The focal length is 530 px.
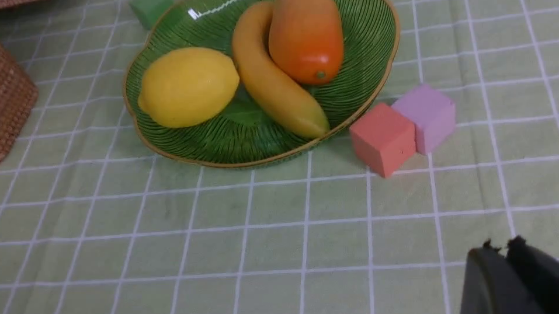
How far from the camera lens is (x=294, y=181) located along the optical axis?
42.5 cm

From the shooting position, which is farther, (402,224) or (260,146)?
(260,146)

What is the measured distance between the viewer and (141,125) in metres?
0.462

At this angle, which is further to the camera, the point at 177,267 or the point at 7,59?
the point at 7,59

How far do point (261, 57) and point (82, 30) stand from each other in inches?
11.08

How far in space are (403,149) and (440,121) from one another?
0.033 m

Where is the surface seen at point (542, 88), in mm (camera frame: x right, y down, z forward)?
(207, -54, 415)

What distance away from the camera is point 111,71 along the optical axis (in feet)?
1.876

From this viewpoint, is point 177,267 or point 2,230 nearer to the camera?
point 177,267

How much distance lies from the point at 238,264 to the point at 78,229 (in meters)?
0.153

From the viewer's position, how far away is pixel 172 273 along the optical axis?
40.4 centimetres

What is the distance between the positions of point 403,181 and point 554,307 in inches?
12.44

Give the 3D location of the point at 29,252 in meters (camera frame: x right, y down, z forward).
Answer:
(-0.210, 0.080, 0.454)

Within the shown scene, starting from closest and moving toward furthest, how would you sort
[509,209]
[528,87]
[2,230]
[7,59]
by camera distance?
[509,209] < [528,87] < [2,230] < [7,59]

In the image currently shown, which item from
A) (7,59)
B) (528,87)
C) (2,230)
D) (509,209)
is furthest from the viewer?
(7,59)

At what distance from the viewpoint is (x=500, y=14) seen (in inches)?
18.67

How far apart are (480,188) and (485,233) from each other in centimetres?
3.6

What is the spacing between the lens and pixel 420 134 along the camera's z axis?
1.276 ft

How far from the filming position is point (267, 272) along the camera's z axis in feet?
1.257

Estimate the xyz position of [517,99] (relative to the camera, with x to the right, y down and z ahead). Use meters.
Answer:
(0.188, -0.045, 0.415)

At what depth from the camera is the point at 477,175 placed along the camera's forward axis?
384 millimetres

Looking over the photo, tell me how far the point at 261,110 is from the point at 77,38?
28.0 centimetres

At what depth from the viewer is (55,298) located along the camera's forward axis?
0.419 metres
